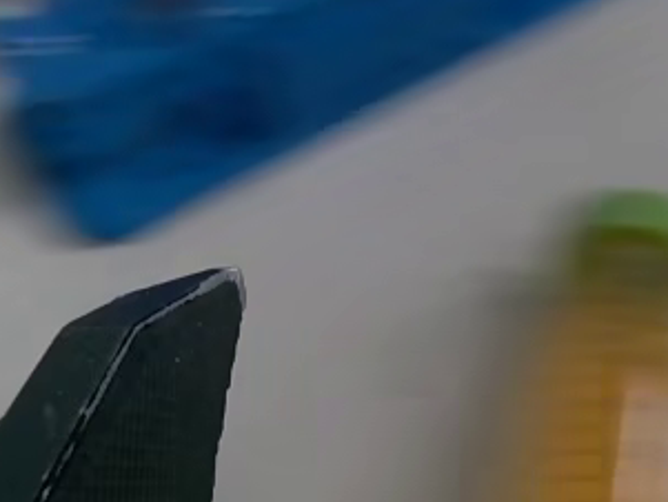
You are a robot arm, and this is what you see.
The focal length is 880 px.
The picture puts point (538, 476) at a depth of 6 inches.
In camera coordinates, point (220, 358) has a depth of 4 inches.
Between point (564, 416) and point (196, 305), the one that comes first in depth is point (196, 305).
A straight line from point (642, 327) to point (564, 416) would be 1 inch long.
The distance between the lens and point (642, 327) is 6 inches.
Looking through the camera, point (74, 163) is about 9 inches away.
